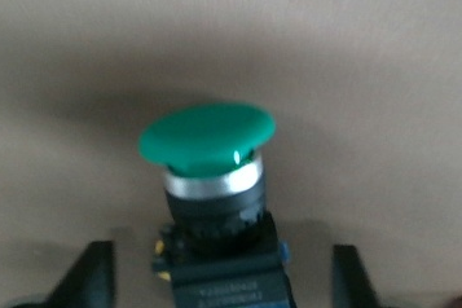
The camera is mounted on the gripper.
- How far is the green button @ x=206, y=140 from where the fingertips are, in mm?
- Something like 50 mm.
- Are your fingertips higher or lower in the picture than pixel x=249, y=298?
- The fingertips are higher in the picture.
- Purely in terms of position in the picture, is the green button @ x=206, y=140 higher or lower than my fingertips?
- In the picture, the green button @ x=206, y=140 appears higher than the fingertips.
